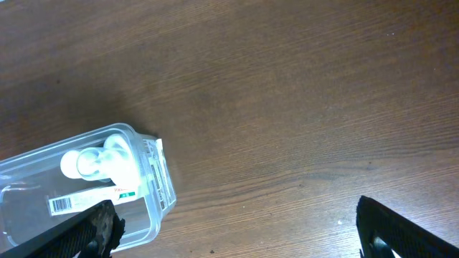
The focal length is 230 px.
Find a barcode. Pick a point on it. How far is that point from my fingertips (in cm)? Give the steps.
Where the fingertips would meet: at (226, 213), depth ≈ 9.5 cm
Barcode: at (62, 203), depth ≈ 30.4 cm
Forward = object depth − fingertip depth = 30.4 − 9.5 = 20.9 cm
Right of the fingertips ≈ -21.7 cm
Down from the fingertips ≈ 6.5 cm
Distance = √(forward² + right² + down²) = √(20.9² + (-21.7)² + 6.5²) = 30.8 cm
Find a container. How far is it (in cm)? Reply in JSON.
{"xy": [34, 182], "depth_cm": 37.1}
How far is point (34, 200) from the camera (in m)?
0.370
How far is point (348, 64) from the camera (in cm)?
32.6
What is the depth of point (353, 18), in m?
0.329
